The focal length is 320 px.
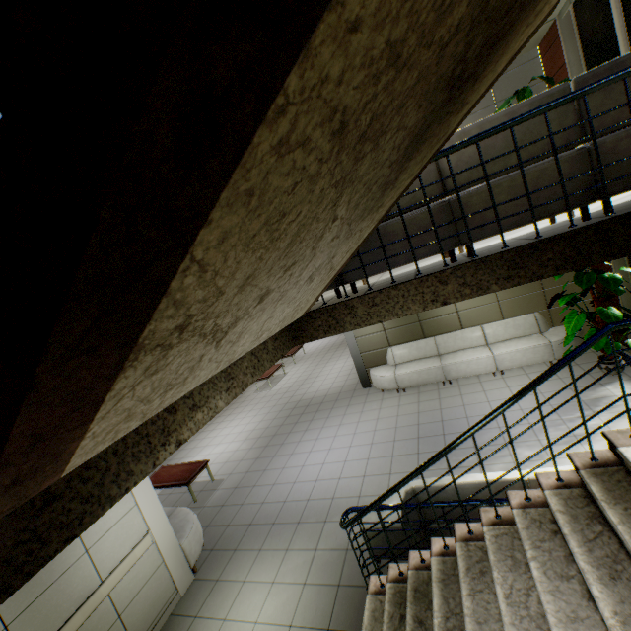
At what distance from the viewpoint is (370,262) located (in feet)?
10.6

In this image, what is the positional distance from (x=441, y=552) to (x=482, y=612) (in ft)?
2.53

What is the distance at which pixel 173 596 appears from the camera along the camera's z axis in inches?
182

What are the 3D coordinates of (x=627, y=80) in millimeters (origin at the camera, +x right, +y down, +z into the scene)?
(2341, -1764, 2367)

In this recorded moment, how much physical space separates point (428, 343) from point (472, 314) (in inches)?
54.4

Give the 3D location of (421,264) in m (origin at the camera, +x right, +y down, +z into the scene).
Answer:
(1.36, -0.65, 4.04)

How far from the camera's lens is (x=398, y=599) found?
3318 millimetres

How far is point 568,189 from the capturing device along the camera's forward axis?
103 inches

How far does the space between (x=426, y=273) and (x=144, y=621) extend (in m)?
5.70

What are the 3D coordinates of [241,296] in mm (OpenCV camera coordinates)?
(-277, -71, 1173)

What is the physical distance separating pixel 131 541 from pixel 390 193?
17.8 ft

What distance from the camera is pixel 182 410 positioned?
1.82 meters

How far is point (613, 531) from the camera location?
7.43 ft

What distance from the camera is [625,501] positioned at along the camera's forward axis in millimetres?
2268

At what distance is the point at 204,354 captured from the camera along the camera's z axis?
1338 millimetres

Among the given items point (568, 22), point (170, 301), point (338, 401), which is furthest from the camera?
point (338, 401)

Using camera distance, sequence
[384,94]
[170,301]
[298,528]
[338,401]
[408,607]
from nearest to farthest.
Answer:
[170,301], [384,94], [408,607], [298,528], [338,401]

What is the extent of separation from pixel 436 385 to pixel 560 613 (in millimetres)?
6538

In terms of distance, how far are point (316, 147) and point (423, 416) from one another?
733 centimetres

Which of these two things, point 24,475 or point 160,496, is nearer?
point 24,475

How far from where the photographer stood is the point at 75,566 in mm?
3705

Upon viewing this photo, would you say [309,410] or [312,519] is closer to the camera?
[312,519]

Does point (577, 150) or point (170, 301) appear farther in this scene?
point (577, 150)
